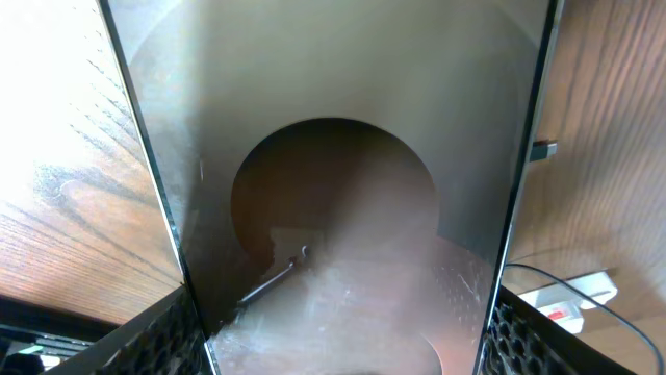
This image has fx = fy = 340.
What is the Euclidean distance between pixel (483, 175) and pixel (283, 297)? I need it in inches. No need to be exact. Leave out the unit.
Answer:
2
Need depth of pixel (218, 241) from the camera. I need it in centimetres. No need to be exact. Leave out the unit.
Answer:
8
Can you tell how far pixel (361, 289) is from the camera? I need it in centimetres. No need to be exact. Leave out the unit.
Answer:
9
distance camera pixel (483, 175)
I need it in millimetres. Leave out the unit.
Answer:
73
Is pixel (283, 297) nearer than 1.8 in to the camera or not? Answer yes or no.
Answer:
No.
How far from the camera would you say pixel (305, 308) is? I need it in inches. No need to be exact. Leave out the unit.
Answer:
3
